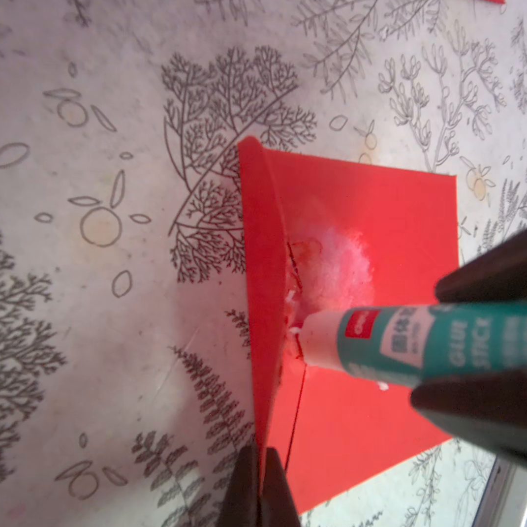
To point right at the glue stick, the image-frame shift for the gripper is up.
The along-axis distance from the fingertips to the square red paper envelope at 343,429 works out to 16 mm.
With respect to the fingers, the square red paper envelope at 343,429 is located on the right.
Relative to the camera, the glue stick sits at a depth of 66 mm.
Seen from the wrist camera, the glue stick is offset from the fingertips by 27 mm right.
